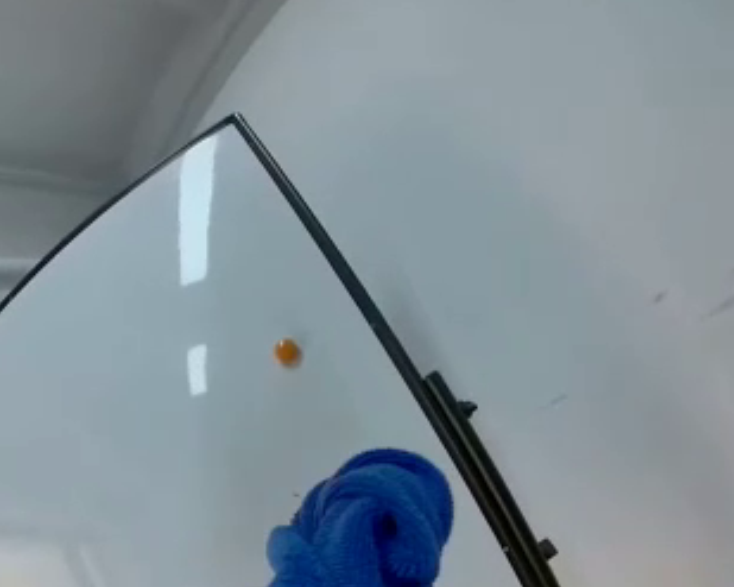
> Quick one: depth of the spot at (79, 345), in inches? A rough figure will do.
20in
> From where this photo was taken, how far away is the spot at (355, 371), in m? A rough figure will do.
0.46m
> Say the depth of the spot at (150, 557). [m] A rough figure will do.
0.36m
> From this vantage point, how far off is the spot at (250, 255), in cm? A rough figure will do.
54cm
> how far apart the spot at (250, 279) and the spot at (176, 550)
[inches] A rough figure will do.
16in
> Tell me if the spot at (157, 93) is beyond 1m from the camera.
yes
